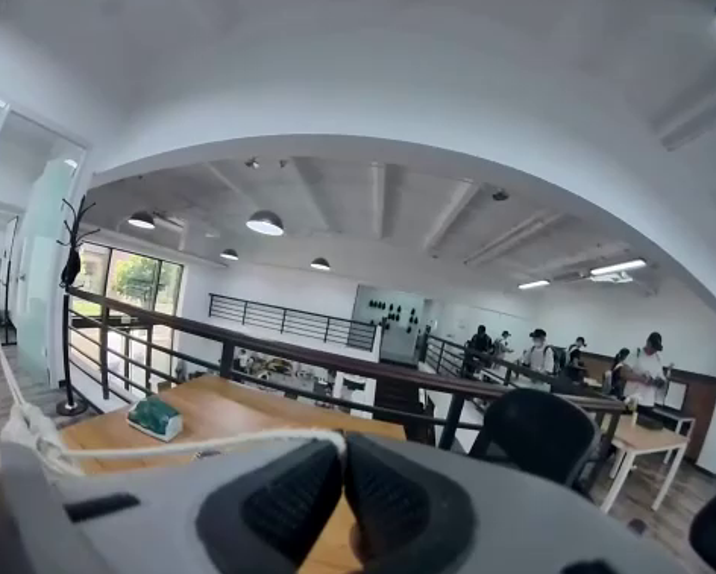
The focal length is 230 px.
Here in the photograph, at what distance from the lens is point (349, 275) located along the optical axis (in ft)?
22.35

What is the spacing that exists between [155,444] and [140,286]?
7.08 meters

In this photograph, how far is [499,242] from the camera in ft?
15.61

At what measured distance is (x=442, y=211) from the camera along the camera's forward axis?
4.70m

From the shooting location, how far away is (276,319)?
6.87 metres

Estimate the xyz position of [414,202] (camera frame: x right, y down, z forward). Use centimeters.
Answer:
(116.6, -175.1, 464.8)

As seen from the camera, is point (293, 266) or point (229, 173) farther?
point (293, 266)

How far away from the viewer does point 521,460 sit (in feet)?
1.05

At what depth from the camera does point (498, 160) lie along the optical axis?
1083mm

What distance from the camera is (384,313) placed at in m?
6.91

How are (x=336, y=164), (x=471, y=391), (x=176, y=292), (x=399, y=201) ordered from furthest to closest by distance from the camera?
(x=176, y=292)
(x=399, y=201)
(x=336, y=164)
(x=471, y=391)

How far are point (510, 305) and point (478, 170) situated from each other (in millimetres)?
6508

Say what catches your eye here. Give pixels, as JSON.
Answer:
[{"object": "cord", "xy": [179, 450]}]

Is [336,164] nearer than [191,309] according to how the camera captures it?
Yes

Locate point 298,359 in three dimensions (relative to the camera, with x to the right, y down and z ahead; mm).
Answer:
(-306, 362, 1102)

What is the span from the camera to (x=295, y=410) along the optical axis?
0.86 meters

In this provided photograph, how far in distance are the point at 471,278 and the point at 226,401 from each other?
7032 mm

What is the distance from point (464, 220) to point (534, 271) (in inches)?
109.89
